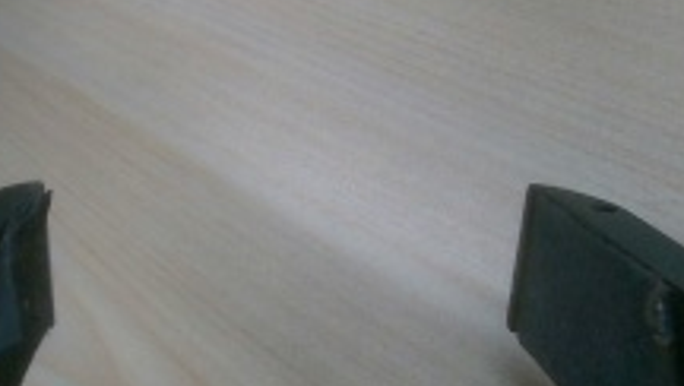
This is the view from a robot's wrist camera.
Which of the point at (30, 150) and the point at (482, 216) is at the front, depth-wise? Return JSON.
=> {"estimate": "point at (482, 216)"}
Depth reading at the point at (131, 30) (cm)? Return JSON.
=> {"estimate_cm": 17.4}
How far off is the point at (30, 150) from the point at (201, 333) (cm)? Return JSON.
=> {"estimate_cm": 7.0}
